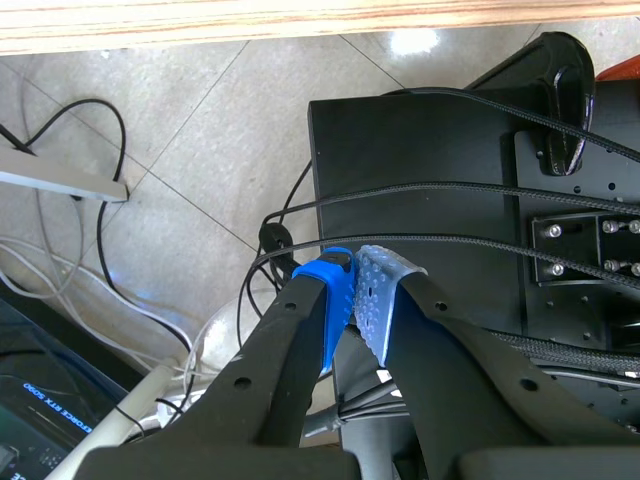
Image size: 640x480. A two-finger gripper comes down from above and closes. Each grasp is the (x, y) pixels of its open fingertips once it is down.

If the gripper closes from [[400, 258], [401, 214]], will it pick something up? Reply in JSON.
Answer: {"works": true}

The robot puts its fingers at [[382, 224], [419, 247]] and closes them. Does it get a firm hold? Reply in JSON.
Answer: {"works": false, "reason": "finger_hits_object"}

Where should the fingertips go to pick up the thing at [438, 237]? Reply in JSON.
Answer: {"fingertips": [[375, 217], [377, 255]]}

